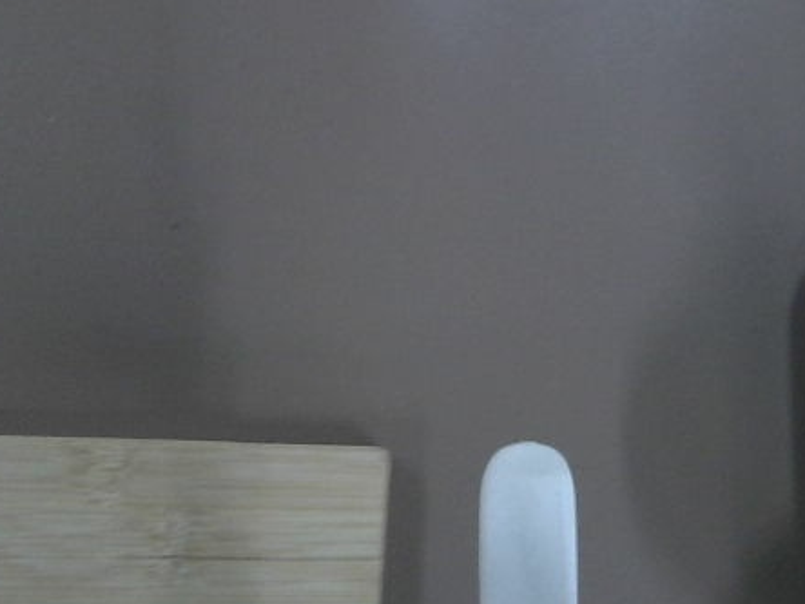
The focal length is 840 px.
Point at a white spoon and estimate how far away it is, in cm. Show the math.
Pixel: (526, 494)
Edges: (481, 591), (575, 591)
Size in pixels = 575 - 481 = 94 px
True size ~ 1.6 cm
Depth = focal length * true size / size in pixels = 840 * 1.6 / 94 = 14.3 cm
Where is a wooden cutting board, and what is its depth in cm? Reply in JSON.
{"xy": [91, 586], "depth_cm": 24.6}
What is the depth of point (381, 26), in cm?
30.2
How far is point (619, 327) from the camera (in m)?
0.300
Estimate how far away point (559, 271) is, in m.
0.300
